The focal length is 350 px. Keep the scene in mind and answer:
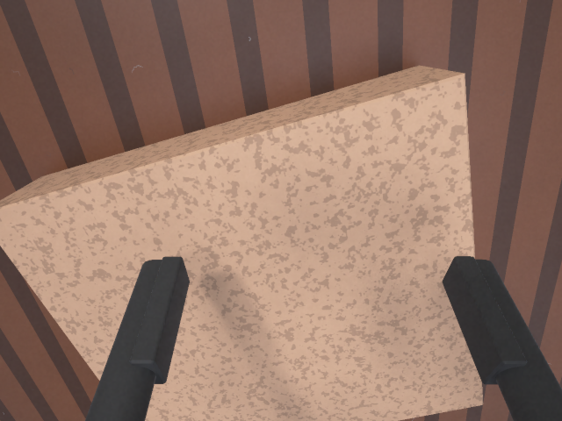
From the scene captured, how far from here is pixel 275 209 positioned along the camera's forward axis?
0.408ft

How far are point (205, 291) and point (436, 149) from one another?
9.9cm

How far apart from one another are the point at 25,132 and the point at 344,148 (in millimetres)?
136

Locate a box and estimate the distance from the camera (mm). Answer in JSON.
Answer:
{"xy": [277, 254], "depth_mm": 132}

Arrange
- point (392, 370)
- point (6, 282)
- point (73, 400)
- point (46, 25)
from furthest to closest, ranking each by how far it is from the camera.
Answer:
point (73, 400) → point (6, 282) → point (392, 370) → point (46, 25)

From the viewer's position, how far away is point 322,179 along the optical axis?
0.392 feet

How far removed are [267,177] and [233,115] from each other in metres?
0.04

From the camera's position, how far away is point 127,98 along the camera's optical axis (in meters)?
0.15

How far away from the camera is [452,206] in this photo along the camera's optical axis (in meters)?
0.12

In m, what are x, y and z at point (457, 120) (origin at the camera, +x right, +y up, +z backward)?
(0.056, 0.028, -0.111)

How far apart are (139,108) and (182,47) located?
31 millimetres

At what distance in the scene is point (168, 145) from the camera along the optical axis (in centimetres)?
14.0

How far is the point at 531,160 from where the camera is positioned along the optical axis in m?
0.16

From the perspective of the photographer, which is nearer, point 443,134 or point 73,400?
point 443,134

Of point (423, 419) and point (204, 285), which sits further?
point (423, 419)

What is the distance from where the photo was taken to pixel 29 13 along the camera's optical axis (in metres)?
0.13

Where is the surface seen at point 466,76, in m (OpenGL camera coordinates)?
(0.075, 0.054, -0.143)

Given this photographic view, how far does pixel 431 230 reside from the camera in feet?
0.42
